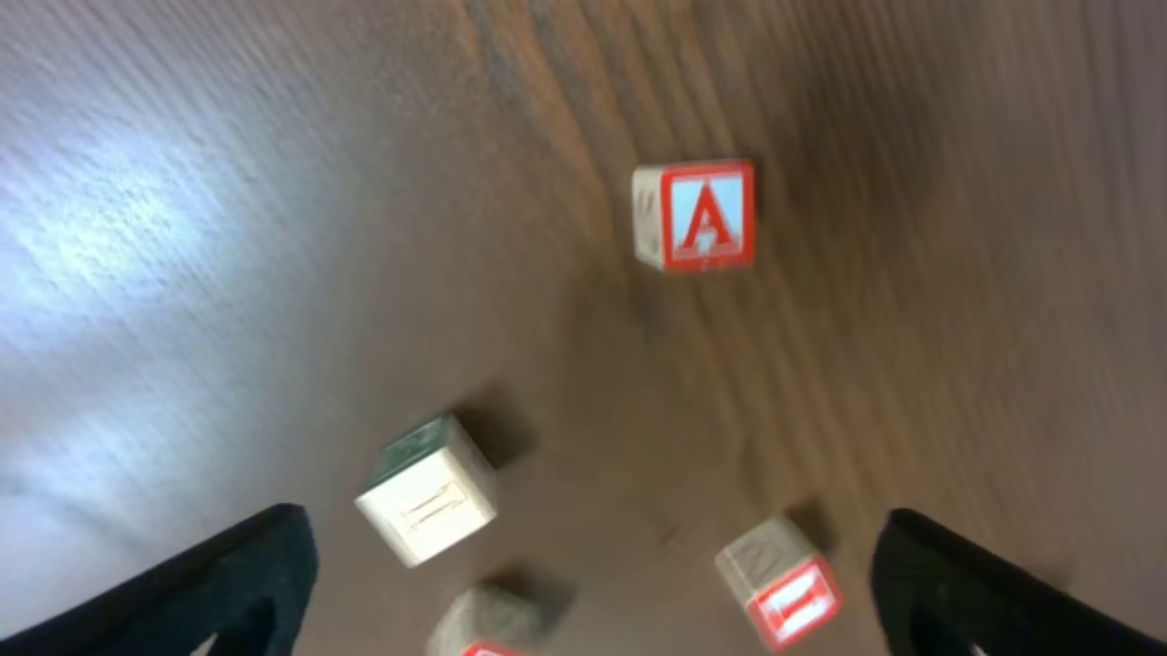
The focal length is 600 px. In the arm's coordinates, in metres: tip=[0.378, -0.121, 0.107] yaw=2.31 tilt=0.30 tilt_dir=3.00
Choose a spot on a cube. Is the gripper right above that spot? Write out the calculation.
Cube: pixel (487, 627)
Spot straight below the gripper: (505, 340)
Error right in the picture ~ -0.010 m
Error up in the picture ~ -0.102 m
Picture right, in the arm's axes = (cos(yaw), sin(yaw)) = (cos(2.31), sin(2.31)) = (-0.674, 0.739)
Picture up, in the arm's axes = (-sin(yaw), cos(yaw)) = (-0.739, -0.674)
Move = error right * picture right + error up * picture up = -0.010 * (-0.674, 0.739) + (-0.102) * (-0.739, -0.674) = (0.082, 0.061) m
Goal = tip + move = (0.378, -0.121) + (0.082, 0.061) = (0.460, -0.060) m
Distance to move = sqrt(0.082**2 + 0.061**2) = 0.102 m
Lined up (within 0.02 m)? 0.102 >= 0.02, so no
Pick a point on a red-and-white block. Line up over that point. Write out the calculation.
Red-and-white block: pixel (775, 571)
Spot straight below the gripper: (505, 340)
Error right in the picture ~ 0.095 m
Error up in the picture ~ -0.087 m
Picture right, in the arm's axes = (cos(yaw), sin(yaw)) = (cos(2.31), sin(2.31)) = (-0.674, 0.739)
Picture up, in the arm's axes = (-sin(yaw), cos(yaw)) = (-0.739, -0.674)
Move = error right * picture right + error up * picture up = 0.095 * (-0.674, 0.739) + (-0.087) * (-0.739, -0.674) = (0.000, 0.129) m
Goal = tip + move = (0.378, -0.121) + (0.000, 0.129) = (0.378, 0.008) m
Distance to move = sqrt(0.000**2 + 0.129**2) = 0.129 m
Lined up before moving (within 0.02 m)? 0.129 >= 0.02, so no
